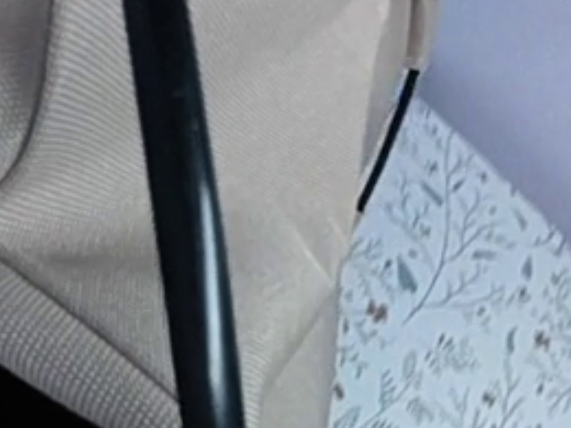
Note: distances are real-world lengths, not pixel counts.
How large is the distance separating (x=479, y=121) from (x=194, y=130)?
2.426 ft

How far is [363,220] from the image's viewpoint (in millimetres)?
581

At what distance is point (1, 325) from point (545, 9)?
686 millimetres

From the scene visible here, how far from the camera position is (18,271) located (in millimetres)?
85

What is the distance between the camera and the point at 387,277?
553mm

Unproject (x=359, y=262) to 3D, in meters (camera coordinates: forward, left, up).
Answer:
(0.550, -0.054, -0.035)

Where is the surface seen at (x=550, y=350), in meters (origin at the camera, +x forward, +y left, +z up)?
(0.585, -0.219, -0.110)

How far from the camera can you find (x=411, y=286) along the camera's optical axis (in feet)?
1.83

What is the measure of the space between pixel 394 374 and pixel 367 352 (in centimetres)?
2.4

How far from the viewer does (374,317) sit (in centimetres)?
52.1

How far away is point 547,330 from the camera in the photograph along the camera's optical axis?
1.964ft

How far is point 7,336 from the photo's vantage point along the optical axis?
84 mm

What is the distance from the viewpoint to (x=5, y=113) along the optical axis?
3.33 inches

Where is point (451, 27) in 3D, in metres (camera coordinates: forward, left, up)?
(0.743, -0.171, 0.192)

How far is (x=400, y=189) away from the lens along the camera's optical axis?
2.057 ft
